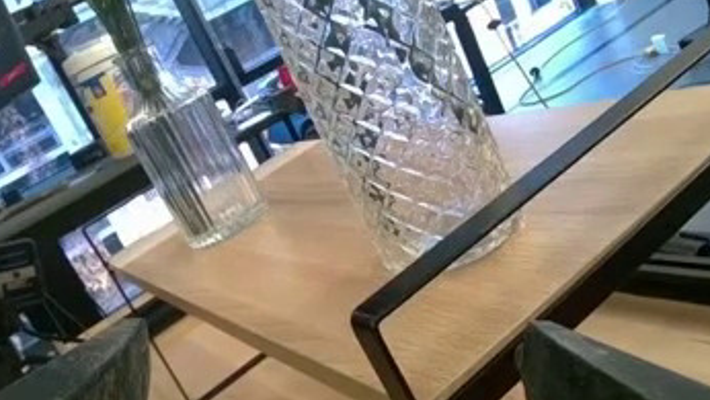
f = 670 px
deeper object, the spot at <302, 382> vs the spot at <185, 7>: the spot at <185, 7>
measured depth of the spot at <218, 374>: 0.590m
closest to lens, the spot at <470, 327> or the spot at <624, 191>: the spot at <470, 327>
dist the spot at <493, 333> to the spot at <434, 360>: 0.018m
